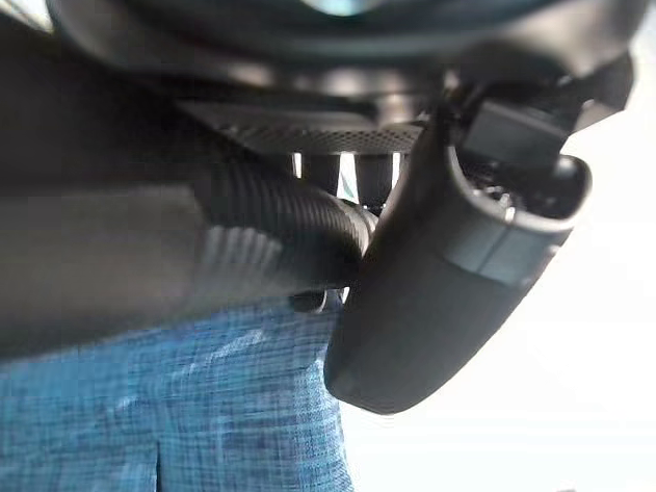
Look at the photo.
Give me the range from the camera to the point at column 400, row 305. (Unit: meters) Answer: 0.065 m
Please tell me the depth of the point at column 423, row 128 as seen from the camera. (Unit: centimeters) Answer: 6.3 cm
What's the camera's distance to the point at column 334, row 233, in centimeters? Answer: 8.0 cm
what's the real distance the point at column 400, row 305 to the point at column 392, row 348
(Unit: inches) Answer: 0.5 in
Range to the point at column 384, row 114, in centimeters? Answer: 6.2 cm
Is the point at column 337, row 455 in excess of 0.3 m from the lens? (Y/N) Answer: N
